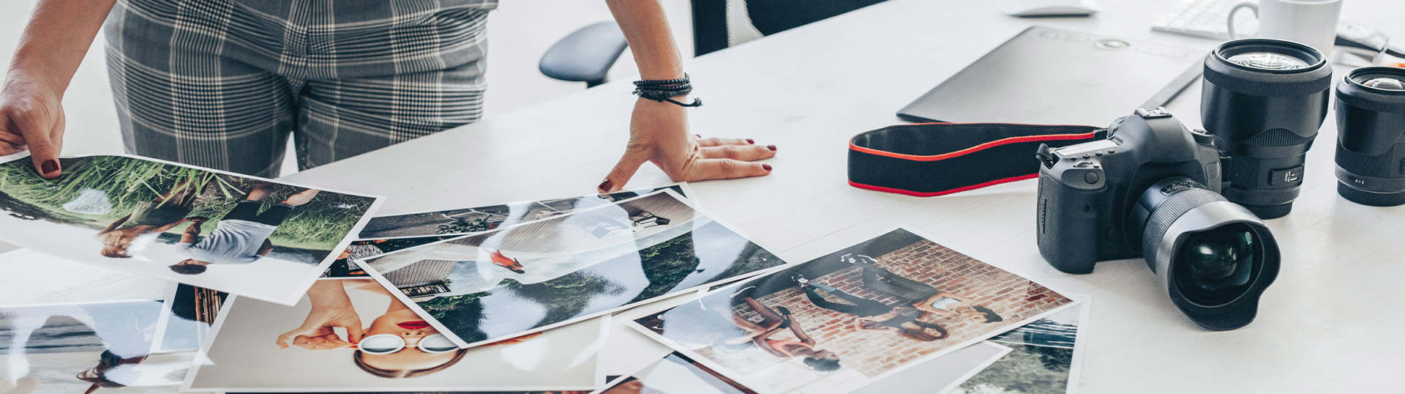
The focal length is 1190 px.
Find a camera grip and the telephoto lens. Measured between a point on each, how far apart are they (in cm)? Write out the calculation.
Camera grip: at (1070, 220), depth ≈ 94.9 cm
Telephoto lens: at (1264, 117), depth ≈ 99.1 cm
Offset in the image plane ≈ 19.4 cm
Depth offset = 99.1 - 94.9 = 4.2 cm
Distance = √(offset in the image plane² + depth offset²) = √(19.4² + 4.2²) = 19.8 cm
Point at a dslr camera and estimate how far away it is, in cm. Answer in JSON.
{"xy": [1157, 215], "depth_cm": 91.0}
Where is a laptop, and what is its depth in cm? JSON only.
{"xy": [1061, 80], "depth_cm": 137.5}
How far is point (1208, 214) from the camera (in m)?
0.860
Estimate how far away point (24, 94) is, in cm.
109.5
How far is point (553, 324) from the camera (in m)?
0.921
